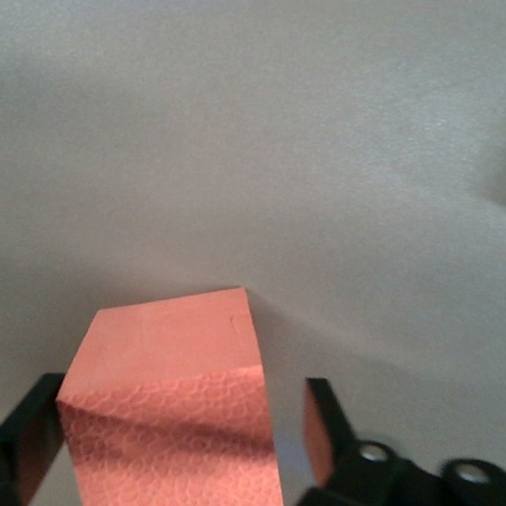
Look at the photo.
What is the two-direction offset between the gripper axis and the orange block seen at <169, 399> (m)? Round it. Number only. Count right and up as positive.
=> (0.00, 0.02)
